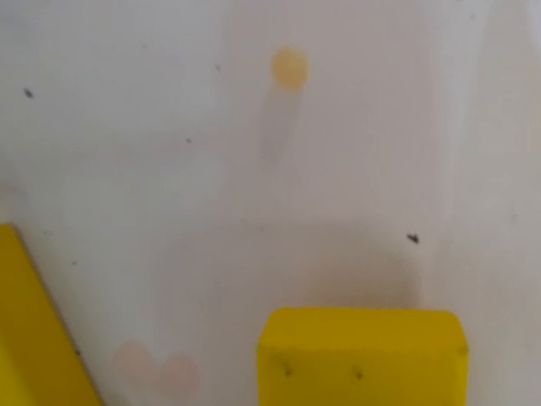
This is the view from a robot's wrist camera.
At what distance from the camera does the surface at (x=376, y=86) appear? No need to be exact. 9 cm.
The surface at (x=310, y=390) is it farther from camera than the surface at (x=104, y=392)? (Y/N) N
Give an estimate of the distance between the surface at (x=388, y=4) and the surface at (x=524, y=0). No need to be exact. About 2 cm.
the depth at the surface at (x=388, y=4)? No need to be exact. The depth is 8 cm.
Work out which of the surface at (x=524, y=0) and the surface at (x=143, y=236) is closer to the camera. The surface at (x=524, y=0) is closest.
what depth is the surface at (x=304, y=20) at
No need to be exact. Close to 9 cm.
